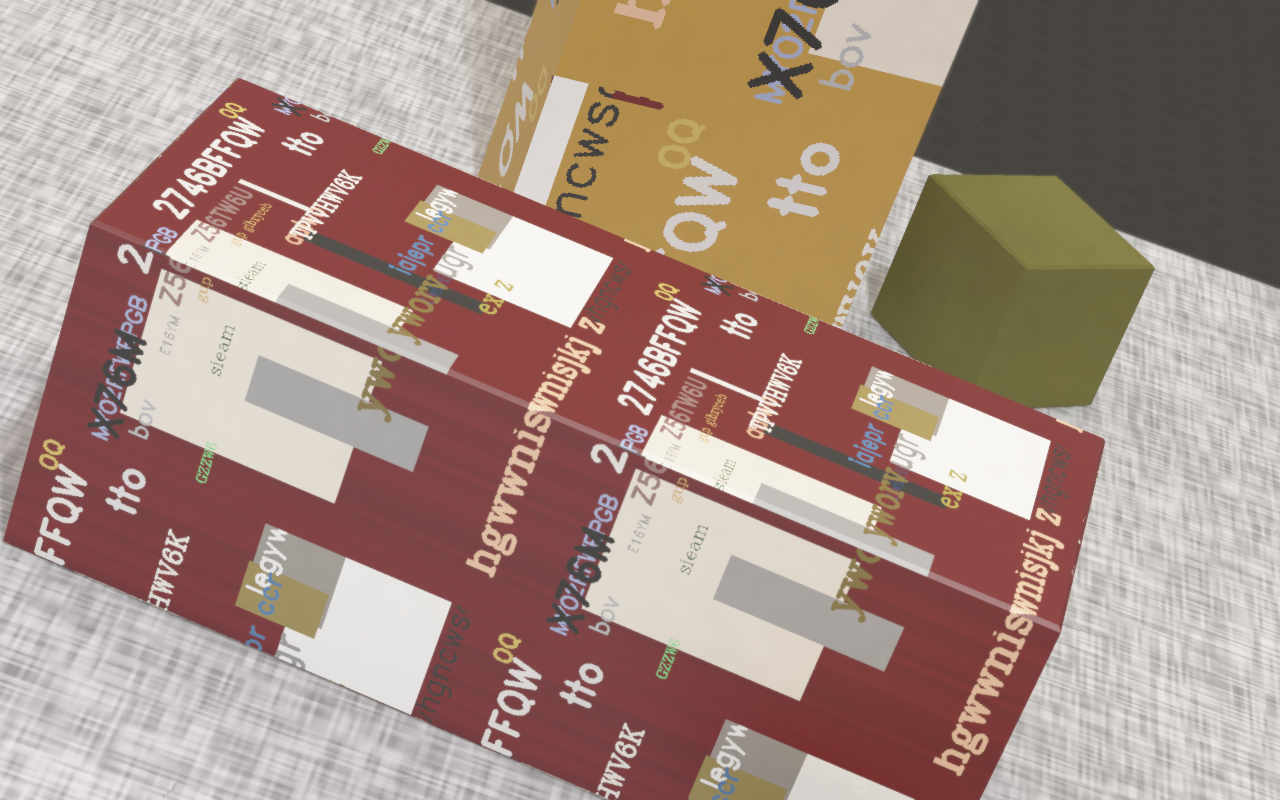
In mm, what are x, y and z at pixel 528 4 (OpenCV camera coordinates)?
(-87, -308, 2465)

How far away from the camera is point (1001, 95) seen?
2.62 meters

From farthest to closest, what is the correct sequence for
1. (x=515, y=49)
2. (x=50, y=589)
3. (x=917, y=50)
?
(x=515, y=49) → (x=917, y=50) → (x=50, y=589)

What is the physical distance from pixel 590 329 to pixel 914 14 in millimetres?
179

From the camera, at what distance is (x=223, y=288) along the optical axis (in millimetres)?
565

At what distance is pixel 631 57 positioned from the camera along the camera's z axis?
0.73 meters

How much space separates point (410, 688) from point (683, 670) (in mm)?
53

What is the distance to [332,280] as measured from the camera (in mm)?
575

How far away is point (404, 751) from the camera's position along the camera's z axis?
0.59m

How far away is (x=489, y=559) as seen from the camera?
57.6 cm

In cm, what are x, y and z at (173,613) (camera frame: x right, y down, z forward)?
(-8.8, 4.0, 59.8)

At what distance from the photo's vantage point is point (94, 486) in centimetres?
59.0

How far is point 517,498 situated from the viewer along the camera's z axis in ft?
1.87

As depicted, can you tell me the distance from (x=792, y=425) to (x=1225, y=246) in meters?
1.98

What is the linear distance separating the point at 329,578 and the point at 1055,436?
0.471ft

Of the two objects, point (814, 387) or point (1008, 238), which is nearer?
point (814, 387)

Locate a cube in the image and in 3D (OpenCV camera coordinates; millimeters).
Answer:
(1012, 287), at (89, -27, 755)

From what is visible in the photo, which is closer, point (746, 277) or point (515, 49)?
point (746, 277)
